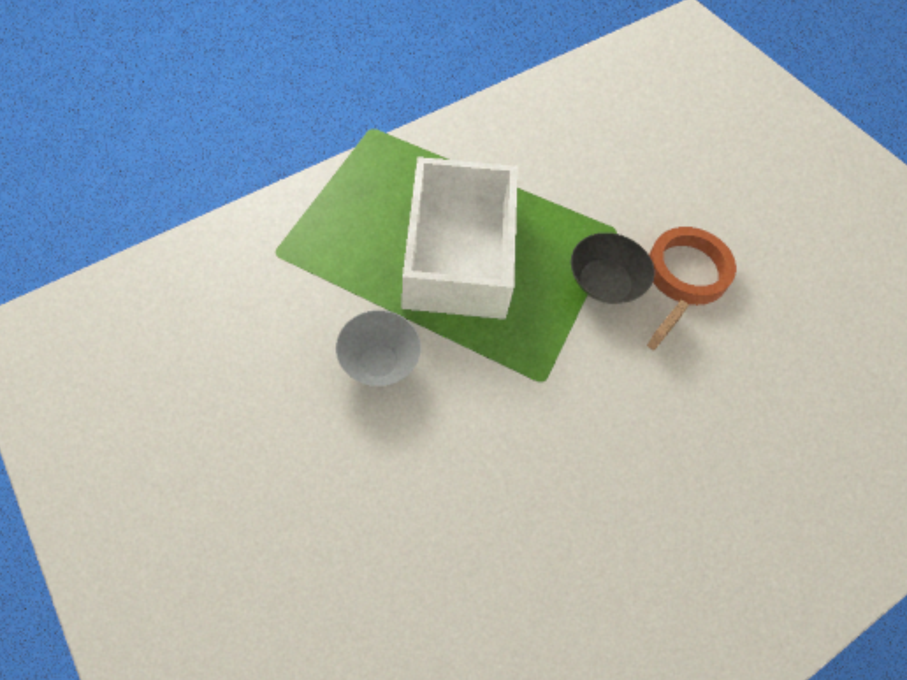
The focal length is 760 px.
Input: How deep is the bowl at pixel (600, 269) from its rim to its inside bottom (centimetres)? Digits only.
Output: 3.2
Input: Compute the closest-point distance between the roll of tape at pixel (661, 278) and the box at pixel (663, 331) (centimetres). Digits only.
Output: 2.1
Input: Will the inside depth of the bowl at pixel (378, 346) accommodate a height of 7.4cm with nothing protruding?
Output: Nope.
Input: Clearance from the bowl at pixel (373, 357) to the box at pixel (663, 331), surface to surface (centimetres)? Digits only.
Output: 27.1
